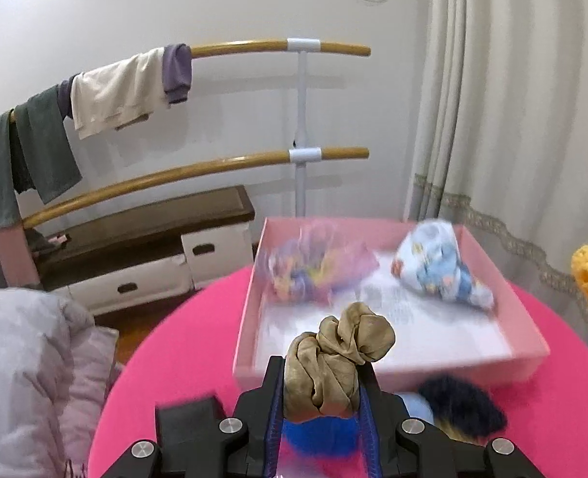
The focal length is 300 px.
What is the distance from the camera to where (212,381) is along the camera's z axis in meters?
0.283

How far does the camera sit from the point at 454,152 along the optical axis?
1.256 metres

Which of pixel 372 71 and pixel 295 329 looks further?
pixel 372 71

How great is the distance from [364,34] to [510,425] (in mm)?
1686

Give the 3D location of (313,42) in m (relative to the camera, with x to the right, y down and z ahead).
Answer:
(0.069, -0.846, 1.084)

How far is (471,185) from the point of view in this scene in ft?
4.101

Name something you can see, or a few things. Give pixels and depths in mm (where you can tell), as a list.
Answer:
- grey duvet [2,389]
- tan satin scrunchie [339,363]: 104 mm
- blue-and-white plush [438,269]: 333 mm
- round pink table [559,438]
- pink box [462,365]: 198 mm
- black case [186,418]: 196 mm

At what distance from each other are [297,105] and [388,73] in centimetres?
55.8

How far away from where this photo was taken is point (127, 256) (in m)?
1.283

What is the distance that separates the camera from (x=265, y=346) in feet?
0.965

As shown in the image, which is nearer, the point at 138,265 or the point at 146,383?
the point at 146,383

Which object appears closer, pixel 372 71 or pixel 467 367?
pixel 467 367

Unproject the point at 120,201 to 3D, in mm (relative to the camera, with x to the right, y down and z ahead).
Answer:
(-943, -230, 1444)

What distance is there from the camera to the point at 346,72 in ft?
4.625

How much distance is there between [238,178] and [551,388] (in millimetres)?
1576

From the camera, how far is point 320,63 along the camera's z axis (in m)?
1.353

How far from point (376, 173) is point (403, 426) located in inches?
73.80

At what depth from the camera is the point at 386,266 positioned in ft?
1.352
